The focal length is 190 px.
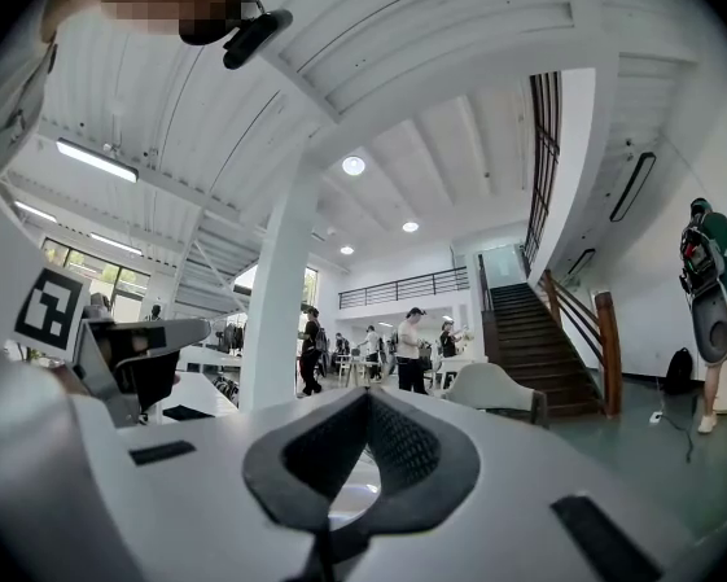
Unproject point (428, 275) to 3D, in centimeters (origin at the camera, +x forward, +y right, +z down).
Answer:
(649.8, 222.1, -54.0)

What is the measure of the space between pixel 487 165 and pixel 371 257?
539.0 cm

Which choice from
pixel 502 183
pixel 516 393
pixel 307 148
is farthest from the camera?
pixel 502 183

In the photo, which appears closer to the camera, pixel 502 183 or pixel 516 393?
pixel 516 393

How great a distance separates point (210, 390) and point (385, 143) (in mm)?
6186

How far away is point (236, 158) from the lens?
163.1 cm

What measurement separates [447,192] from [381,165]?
2.54 metres

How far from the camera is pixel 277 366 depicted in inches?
39.27

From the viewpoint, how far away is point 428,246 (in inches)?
274.00

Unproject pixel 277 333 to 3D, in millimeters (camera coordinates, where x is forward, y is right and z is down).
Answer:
(1036, -479, 238)

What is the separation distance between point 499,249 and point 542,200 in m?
3.42

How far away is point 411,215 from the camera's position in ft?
23.29

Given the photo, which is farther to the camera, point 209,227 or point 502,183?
point 502,183

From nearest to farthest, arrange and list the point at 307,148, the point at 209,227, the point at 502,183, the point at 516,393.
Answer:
the point at 516,393
the point at 209,227
the point at 307,148
the point at 502,183

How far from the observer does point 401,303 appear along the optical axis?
6.74 meters

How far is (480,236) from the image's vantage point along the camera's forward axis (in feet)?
19.67

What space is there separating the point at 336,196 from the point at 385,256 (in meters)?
3.04

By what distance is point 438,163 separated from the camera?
510.6cm

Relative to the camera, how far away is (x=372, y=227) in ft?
24.23

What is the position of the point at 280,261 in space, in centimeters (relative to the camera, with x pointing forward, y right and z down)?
(112.5, -49.8, -18.0)

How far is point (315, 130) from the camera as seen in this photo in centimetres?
142.1

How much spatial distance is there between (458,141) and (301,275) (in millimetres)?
5876

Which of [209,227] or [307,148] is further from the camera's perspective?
[307,148]
